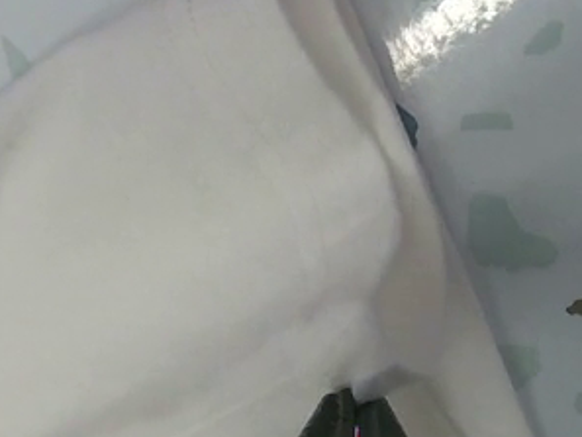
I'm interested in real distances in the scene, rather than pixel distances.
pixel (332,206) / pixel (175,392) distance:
2.5 inches
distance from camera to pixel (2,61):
7.7 inches
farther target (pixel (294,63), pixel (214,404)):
pixel (214,404)
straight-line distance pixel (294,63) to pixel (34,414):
4.6 inches
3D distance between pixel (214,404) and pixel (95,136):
2.7 inches
